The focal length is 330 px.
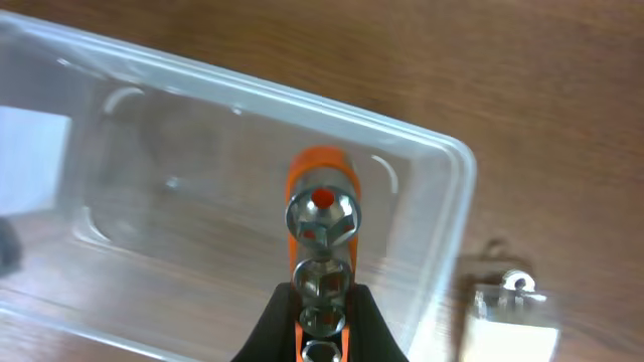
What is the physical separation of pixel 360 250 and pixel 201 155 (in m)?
0.170

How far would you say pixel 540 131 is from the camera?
287 mm

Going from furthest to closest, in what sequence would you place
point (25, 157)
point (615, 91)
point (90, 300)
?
point (90, 300) → point (615, 91) → point (25, 157)

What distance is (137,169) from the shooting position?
30.2 centimetres

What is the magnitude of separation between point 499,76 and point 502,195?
105 millimetres

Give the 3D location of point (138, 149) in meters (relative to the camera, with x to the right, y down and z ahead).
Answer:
(-0.167, -0.028, 0.301)

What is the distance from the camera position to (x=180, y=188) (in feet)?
0.990

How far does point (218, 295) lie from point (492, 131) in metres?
0.293

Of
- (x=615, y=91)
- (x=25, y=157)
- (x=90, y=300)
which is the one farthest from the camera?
(x=90, y=300)

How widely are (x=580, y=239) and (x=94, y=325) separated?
0.464 m

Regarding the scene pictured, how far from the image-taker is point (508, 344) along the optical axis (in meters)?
0.266

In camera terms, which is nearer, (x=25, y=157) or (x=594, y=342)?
(x=25, y=157)

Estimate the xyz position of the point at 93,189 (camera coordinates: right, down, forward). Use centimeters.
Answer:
(-21.3, 0.9, 30.5)

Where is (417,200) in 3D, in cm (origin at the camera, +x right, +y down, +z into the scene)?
(8.9, 1.9, 29.5)

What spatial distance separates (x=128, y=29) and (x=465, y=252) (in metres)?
0.368

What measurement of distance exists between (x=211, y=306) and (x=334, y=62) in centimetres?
25.3

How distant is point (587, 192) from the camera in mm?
289

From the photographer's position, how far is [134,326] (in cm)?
31.3

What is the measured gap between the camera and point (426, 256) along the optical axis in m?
0.298

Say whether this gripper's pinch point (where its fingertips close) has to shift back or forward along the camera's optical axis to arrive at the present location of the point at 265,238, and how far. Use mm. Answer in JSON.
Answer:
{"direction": "forward", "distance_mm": 208}

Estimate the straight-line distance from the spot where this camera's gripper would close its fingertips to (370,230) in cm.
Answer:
20.9

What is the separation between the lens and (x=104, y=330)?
31.5 cm

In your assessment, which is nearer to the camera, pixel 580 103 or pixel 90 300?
pixel 580 103

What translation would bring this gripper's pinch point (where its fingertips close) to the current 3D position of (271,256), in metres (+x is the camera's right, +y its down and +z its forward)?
(-0.044, 0.037, 0.209)

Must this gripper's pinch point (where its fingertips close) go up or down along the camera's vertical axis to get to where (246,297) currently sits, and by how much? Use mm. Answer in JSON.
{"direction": "down", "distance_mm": 76}

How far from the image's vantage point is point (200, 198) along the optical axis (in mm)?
302

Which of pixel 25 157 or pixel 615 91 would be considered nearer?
pixel 25 157
